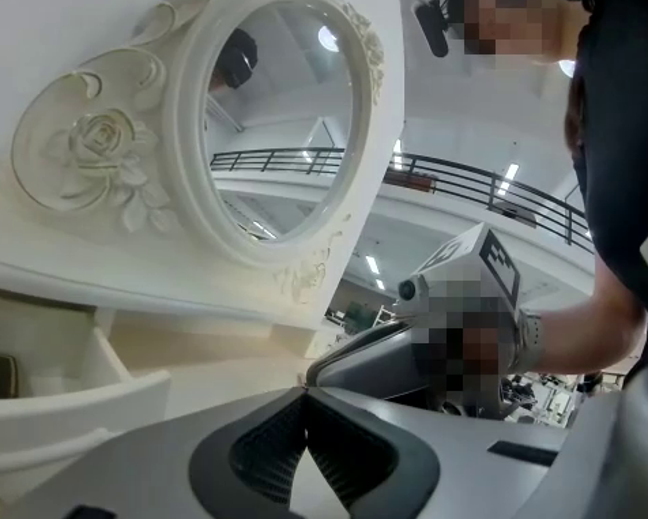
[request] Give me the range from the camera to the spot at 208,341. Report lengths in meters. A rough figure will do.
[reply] About 0.28 meters.
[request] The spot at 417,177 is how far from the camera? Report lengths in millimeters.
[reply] About 3153 millimeters.
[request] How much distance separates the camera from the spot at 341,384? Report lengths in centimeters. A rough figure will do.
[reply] About 10 centimeters.
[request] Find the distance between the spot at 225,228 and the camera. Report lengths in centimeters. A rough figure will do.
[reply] About 27 centimeters.
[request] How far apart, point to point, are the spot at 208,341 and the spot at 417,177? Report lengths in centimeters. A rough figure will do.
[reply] About 363 centimeters.
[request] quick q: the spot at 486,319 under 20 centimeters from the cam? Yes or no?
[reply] Yes.
